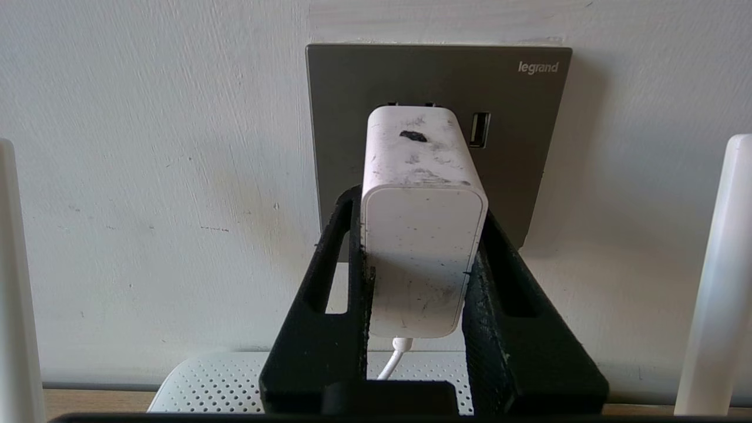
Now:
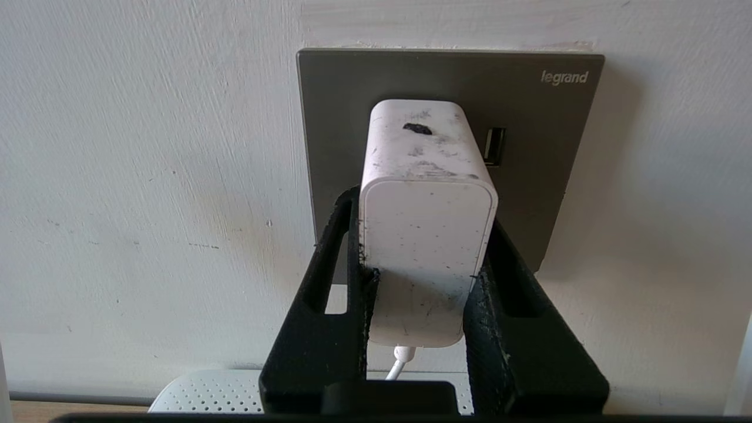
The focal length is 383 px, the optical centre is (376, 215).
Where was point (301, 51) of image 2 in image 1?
[309, 46]
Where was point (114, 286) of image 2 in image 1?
[127, 271]
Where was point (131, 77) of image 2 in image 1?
[155, 71]
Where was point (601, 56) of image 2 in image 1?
[569, 49]
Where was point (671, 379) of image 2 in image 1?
[649, 353]
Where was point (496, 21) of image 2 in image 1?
[479, 20]
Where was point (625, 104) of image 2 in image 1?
[593, 92]
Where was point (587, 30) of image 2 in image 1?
[557, 27]
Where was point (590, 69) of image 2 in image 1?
[560, 60]
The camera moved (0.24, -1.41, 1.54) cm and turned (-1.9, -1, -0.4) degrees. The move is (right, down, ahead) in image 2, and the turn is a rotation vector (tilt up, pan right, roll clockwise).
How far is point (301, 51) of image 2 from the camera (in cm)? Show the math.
In image 1: (309, 46)
Lens distortion: small
Without the rotation = (309, 46) rotated by (1.9, 1, 0.4) degrees = (316, 31)
Disparity in y = 31 - 51 = -20 px
Pixels from centre = 31 - 215 = -184 px
Depth = (focal length * move down - pixels from centre * move ahead) / disparity = (383 * (-1.41) - (-184) * 1.54) / (-20) = (-540.03 - (-283.36)) / (-20) = -256.67 / (-20) = 12.8 cm
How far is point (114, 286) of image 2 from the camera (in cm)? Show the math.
In image 1: (127, 271)
Lens distortion: small
Without the rotation = (127, 271) rotated by (1.9, 1, 0.4) degrees = (137, 256)
Disparity in y = 256 - 286 = -30 px
Pixels from centre = 256 - 215 = 41 px
Depth = (focal length * move down - pixels from centre * move ahead) / disparity = (383 * (-1.41) - 41 * 1.54) / (-30) = (-540.03 - 63.14) / (-30) = -603.17 / (-30) = 20.1 cm
